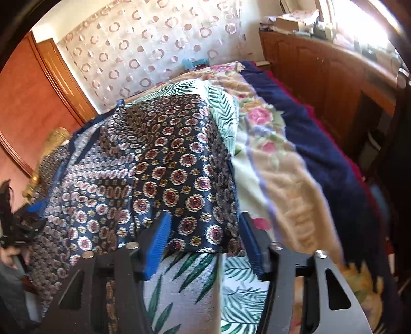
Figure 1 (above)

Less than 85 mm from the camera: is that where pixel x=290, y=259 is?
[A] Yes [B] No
[A] Yes
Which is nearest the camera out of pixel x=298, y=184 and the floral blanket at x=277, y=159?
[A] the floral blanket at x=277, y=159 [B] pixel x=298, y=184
[B] pixel x=298, y=184
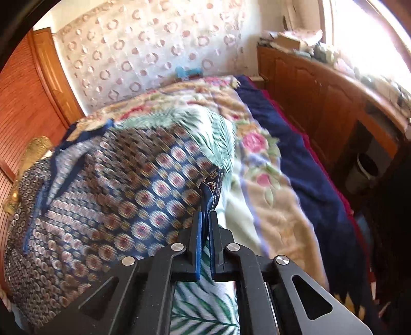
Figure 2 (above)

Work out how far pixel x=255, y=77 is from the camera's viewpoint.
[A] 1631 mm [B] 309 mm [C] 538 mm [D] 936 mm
[A] 1631 mm
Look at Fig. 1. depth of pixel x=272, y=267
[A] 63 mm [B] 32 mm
[A] 63 mm
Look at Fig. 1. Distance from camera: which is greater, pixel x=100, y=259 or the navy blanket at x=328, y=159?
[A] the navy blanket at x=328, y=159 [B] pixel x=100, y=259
[A] the navy blanket at x=328, y=159
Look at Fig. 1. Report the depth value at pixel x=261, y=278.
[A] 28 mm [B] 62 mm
[B] 62 mm
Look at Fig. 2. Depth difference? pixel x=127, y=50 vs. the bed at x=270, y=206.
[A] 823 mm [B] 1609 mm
[A] 823 mm
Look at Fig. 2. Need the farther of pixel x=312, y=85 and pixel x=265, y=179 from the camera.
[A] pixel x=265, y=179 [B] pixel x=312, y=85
[B] pixel x=312, y=85
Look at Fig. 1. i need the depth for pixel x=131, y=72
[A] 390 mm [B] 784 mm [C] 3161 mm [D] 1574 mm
[D] 1574 mm
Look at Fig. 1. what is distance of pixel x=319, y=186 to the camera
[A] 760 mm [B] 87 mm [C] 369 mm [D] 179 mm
[C] 369 mm
